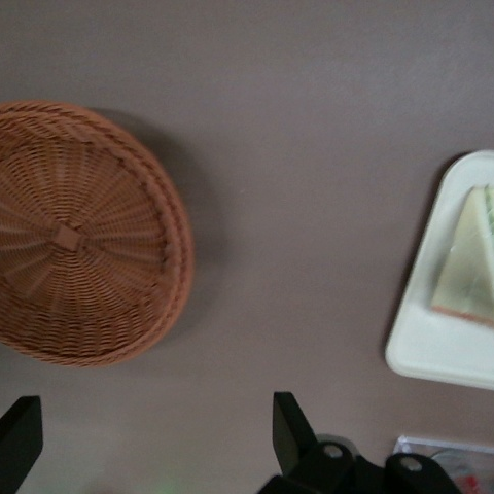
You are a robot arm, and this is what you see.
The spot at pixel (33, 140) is 0.9 inches above the table.
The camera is 16.7 inches above the table.
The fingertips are 11.4 inches off the table.
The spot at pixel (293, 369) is 0.0 inches above the table.
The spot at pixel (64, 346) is 1.8 inches above the table.
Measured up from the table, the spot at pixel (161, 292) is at 1.2 inches.
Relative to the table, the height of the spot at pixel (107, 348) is 1.9 inches.
